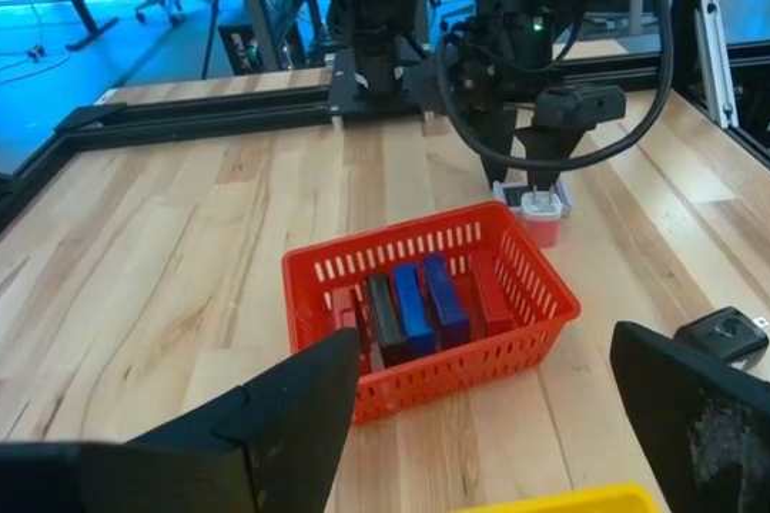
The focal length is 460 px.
The left-right offset of the red basket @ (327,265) with respect to the end effector is 9 cm left.
For the fingertips to be even with the red basket, the arm must advance 19 cm.
